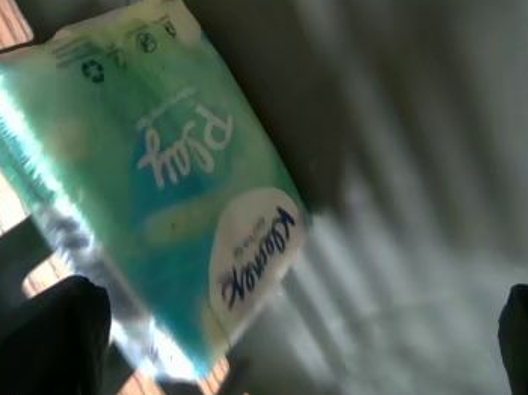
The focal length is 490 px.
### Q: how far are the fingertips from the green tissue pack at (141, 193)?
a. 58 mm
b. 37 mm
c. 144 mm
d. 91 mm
b

